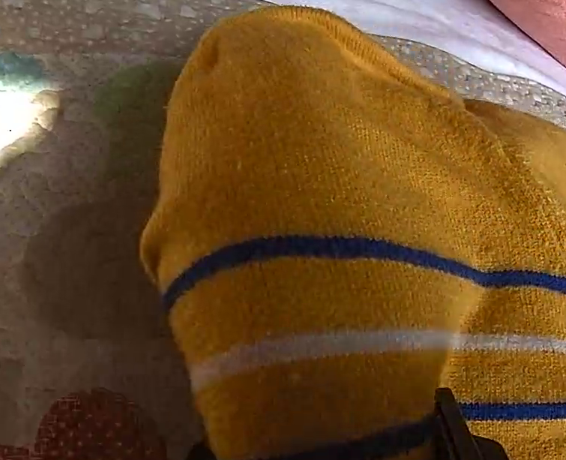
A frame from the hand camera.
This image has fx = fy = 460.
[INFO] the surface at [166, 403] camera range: 6.5in
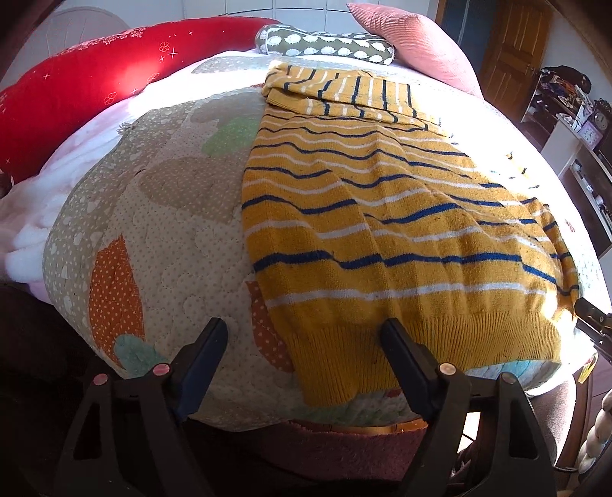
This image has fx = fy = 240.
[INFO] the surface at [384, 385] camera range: 4.3in
